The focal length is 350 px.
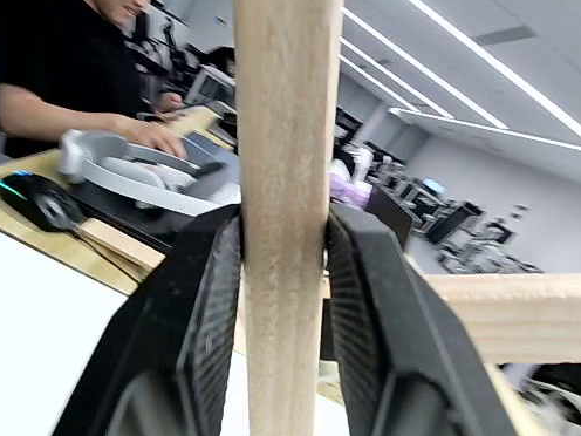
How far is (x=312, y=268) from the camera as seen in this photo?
0.094m

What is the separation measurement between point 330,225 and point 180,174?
0.571 metres

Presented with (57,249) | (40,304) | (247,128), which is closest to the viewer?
(247,128)

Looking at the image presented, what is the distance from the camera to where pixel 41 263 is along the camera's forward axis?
375 millimetres

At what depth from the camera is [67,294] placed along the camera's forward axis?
363 mm

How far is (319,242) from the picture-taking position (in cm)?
9.2

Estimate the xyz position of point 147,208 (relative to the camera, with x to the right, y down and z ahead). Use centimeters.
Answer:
(-21.6, -1.5, 52.8)

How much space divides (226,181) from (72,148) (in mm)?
213

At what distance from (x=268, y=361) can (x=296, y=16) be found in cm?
9.1

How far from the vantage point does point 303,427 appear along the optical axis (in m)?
0.118

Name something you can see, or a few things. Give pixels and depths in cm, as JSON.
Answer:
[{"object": "leg", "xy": [282, 90], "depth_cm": 7.8}, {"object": "crossbar", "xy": [568, 319], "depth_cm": 11.3}]

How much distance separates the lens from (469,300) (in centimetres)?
11.2

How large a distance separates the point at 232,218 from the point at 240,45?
4.0cm

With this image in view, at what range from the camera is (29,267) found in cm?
36.3

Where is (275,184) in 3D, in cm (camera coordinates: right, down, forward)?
(-0.4, -0.8, 8.6)

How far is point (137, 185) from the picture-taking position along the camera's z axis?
0.472 metres

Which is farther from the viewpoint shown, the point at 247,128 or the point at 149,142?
the point at 149,142

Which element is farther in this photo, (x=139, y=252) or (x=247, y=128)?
(x=139, y=252)
